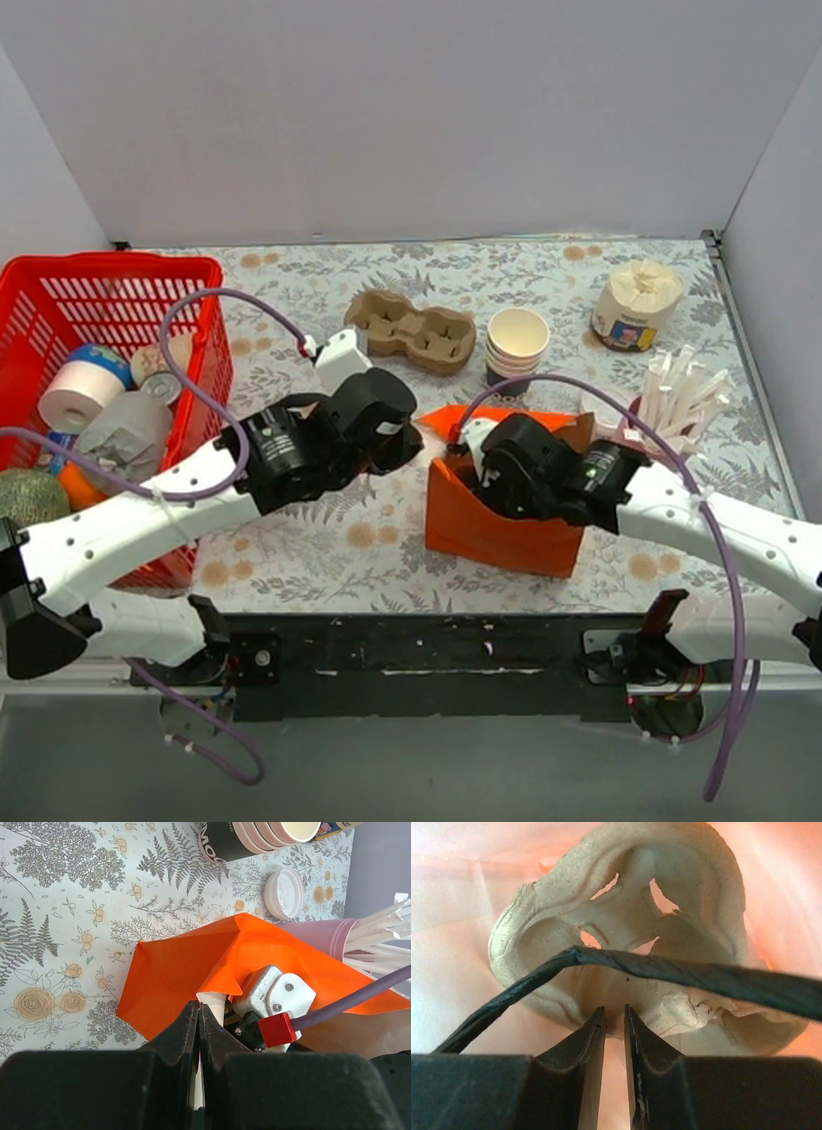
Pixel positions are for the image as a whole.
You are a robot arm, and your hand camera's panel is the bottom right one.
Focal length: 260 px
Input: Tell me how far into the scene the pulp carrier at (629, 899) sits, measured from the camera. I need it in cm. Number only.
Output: 12.2
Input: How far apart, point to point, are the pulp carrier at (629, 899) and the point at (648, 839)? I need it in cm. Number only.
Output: 3.1
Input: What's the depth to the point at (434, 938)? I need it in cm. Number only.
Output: 23.5
